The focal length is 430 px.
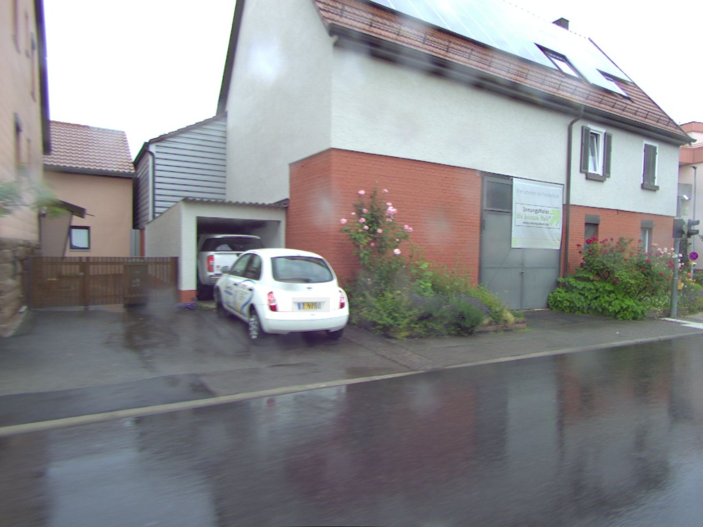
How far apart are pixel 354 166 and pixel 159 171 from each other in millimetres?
8652

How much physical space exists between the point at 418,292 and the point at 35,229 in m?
10.7

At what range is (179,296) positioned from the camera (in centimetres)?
1027

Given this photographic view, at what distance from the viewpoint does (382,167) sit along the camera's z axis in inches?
407

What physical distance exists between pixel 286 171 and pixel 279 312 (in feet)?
18.1

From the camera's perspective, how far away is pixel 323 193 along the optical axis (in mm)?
9750

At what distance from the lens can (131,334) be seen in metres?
10.3

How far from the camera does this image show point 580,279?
13615 millimetres

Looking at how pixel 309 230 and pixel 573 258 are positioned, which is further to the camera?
pixel 573 258

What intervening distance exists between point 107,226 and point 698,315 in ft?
70.1

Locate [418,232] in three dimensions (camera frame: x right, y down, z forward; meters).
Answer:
(1.66, -0.74, 10.93)

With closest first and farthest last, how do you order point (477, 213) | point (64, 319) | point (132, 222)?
point (64, 319), point (477, 213), point (132, 222)

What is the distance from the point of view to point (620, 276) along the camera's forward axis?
42.9 feet

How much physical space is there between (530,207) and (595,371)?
5208mm

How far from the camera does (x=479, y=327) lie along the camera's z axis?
363 inches

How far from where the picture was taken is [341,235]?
9758 millimetres

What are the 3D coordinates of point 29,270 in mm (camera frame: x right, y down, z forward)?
(-6776, 141, 8870)

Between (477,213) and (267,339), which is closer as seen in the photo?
(267,339)

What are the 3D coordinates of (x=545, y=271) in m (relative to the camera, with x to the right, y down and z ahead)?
(6.08, 0.24, 13.78)

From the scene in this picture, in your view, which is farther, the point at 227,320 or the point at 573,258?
the point at 573,258

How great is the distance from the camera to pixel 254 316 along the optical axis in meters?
6.92

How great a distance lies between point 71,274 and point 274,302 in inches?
216

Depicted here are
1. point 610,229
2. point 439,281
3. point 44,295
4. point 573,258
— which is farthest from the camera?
point 610,229
